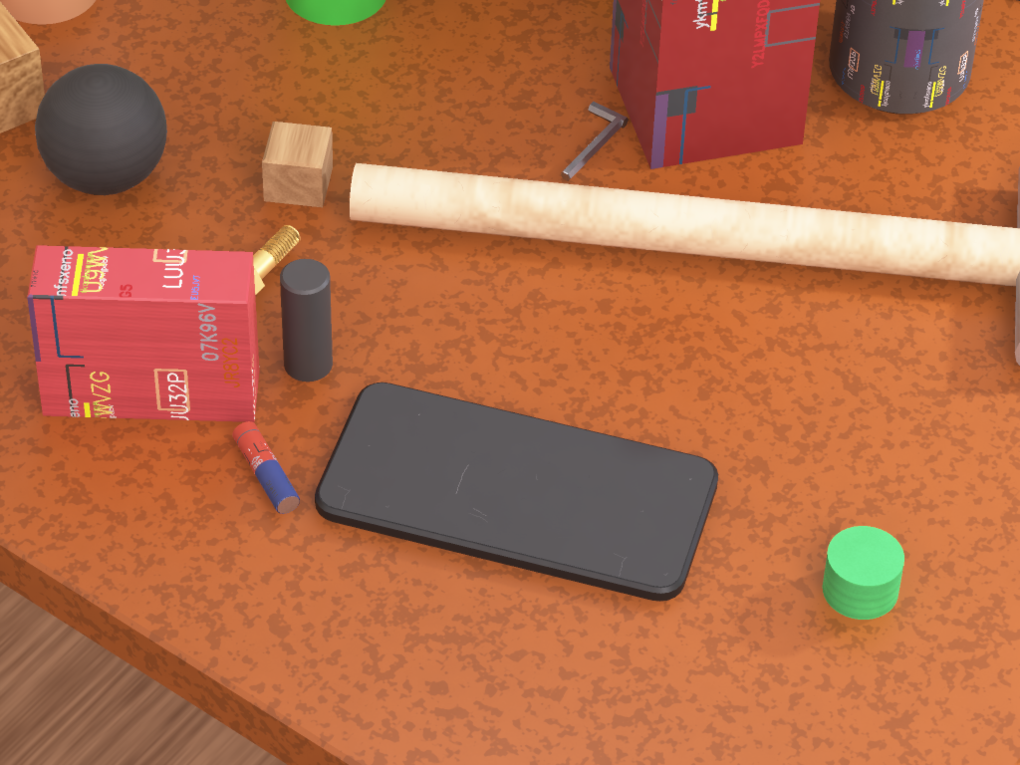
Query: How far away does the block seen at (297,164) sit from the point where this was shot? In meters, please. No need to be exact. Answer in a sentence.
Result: From the lens, the block seen at (297,164) is about 1.4m away.
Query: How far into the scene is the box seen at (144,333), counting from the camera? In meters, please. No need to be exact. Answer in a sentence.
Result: From the lens, the box seen at (144,333) is about 1.3m away.
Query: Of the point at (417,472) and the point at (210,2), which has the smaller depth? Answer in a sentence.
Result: Looking at the point at (417,472) and the point at (210,2), what sits nearer the lens is the point at (417,472).
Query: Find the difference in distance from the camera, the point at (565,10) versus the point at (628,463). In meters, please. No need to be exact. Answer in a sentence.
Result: Along the depth axis, the point at (565,10) lies beyond the point at (628,463) by 0.2m.
